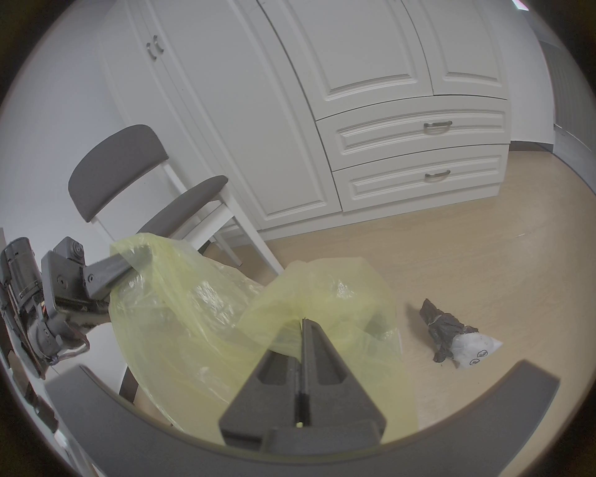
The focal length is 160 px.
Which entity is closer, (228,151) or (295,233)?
(228,151)

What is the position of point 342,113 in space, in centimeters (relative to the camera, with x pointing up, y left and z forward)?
(38.2, -13.6, 40.5)

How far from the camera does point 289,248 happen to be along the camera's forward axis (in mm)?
755

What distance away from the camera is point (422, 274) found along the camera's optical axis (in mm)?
416

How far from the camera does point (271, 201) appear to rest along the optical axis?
678 mm

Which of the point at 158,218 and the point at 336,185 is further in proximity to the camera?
the point at 336,185

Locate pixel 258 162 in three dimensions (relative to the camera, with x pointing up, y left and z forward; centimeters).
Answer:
(28.6, 14.9, 56.1)

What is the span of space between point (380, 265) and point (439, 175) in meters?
0.41

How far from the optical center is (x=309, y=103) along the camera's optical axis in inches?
15.78

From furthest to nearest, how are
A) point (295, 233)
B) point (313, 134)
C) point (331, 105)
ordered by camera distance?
point (295, 233)
point (313, 134)
point (331, 105)

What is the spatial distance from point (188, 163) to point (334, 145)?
608 millimetres

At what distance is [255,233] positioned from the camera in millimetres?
412

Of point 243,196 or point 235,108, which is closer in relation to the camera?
point 235,108

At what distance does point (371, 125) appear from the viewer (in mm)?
414

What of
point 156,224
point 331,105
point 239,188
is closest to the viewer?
point 156,224

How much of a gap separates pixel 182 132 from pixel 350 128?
0.64m

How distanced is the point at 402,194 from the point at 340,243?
316 millimetres

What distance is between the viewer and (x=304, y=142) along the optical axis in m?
0.49

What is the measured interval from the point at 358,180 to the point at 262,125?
0.39 m

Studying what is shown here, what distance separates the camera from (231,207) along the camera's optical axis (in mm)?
350

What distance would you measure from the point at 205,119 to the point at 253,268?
25.88 inches

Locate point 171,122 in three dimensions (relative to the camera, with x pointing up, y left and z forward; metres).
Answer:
(0.469, 0.511, 0.452)

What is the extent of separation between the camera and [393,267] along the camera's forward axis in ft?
1.56
